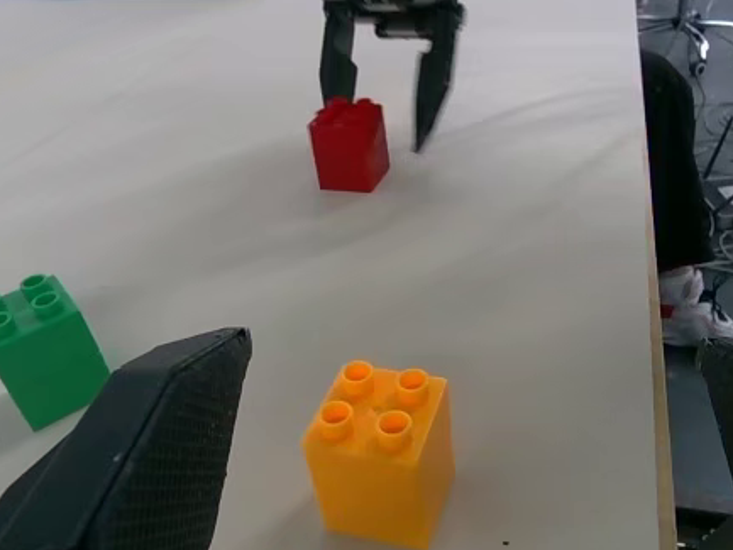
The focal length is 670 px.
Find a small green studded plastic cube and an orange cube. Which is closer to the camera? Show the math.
Small green studded plastic cube: at (34, 337), depth: about 23.1 cm
Orange cube: at (378, 439), depth: about 17.3 cm
Comparison: 17.3 < 23.1
Answer: orange cube
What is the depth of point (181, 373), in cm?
7.8
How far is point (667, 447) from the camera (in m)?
0.212
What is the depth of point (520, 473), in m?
0.209
